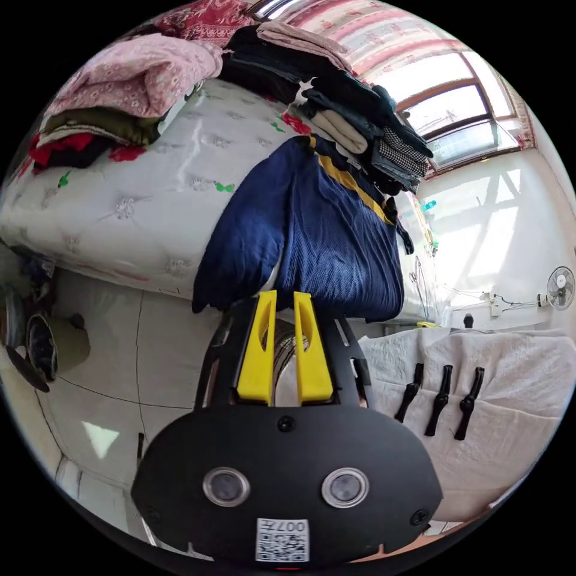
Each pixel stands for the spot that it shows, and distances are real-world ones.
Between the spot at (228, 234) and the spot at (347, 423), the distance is 29.4 centimetres.
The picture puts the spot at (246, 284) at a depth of 30.3 centimetres.
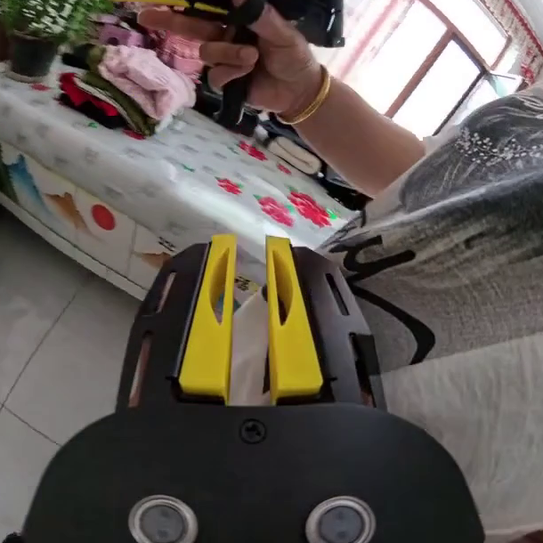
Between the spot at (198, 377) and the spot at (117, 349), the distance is 131.8 centimetres.
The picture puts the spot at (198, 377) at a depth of 6.6 centimetres.
